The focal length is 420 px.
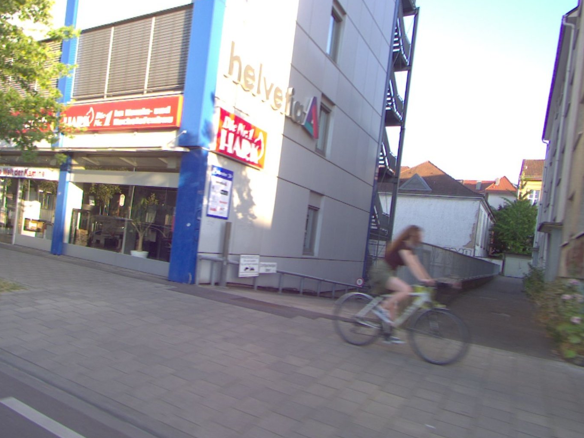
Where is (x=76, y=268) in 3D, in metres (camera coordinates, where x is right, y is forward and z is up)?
(-5.46, 10.26, -1.19)

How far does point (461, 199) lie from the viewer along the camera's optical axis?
2035 inches

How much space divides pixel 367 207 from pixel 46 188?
1429 centimetres

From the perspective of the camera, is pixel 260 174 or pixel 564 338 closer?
pixel 564 338

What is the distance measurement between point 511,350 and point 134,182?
911 centimetres

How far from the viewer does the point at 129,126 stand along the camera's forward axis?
10596mm

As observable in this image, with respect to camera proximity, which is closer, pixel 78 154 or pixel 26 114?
pixel 26 114

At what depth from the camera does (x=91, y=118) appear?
11.3 meters

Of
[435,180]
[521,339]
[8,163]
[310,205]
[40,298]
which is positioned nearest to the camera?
[40,298]

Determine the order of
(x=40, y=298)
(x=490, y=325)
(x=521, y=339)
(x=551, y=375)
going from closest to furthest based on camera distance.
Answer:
(x=551, y=375) < (x=40, y=298) < (x=521, y=339) < (x=490, y=325)

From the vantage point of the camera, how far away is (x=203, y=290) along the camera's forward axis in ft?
29.6

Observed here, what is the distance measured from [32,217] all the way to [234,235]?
971cm

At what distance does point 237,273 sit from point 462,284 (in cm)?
947

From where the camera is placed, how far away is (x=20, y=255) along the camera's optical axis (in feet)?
37.7

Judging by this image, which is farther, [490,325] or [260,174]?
[260,174]

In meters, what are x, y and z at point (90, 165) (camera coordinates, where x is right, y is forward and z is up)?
(-7.07, 14.37, 1.80)

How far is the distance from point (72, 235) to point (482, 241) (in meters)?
56.8

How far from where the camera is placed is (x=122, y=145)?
10.9 meters

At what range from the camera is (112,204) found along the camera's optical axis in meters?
21.9

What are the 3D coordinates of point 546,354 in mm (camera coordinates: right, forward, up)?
(3917, 6888, -2039)

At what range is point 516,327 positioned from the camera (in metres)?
9.51

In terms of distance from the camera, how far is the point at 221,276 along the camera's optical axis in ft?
34.3

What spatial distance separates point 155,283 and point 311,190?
7248mm
